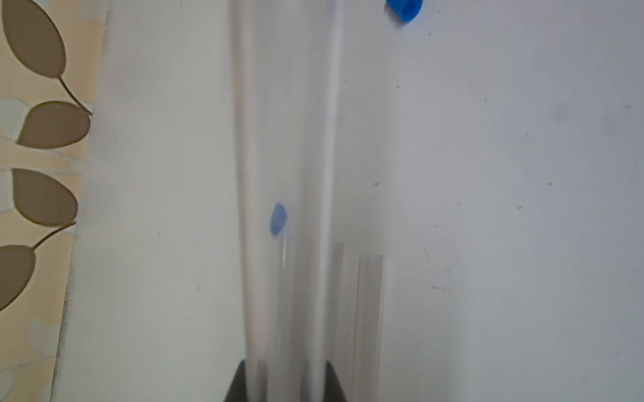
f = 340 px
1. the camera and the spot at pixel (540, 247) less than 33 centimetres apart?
Yes.
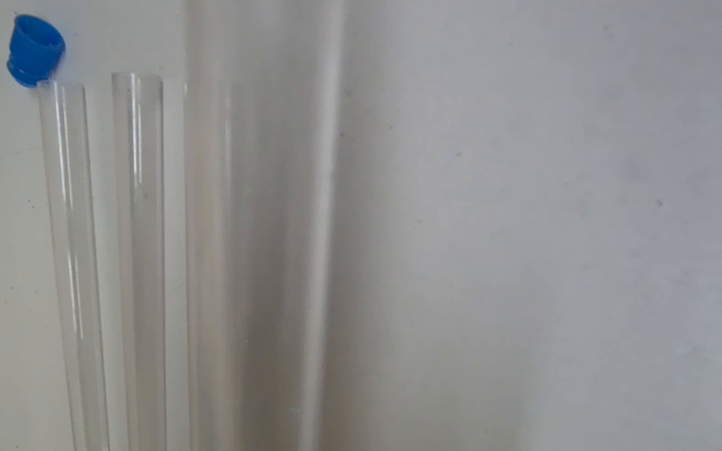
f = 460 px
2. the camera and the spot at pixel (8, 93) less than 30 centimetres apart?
Yes.
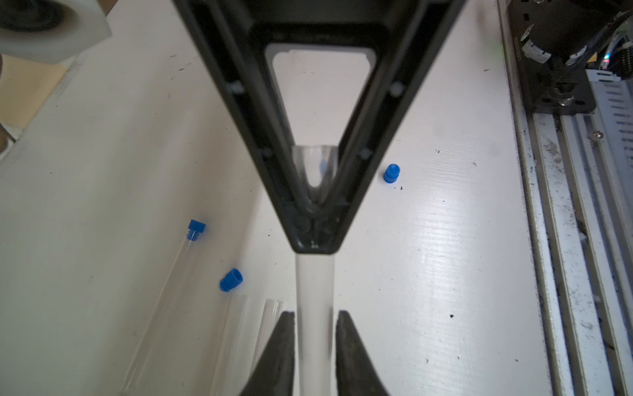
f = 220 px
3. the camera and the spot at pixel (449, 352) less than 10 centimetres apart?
No.
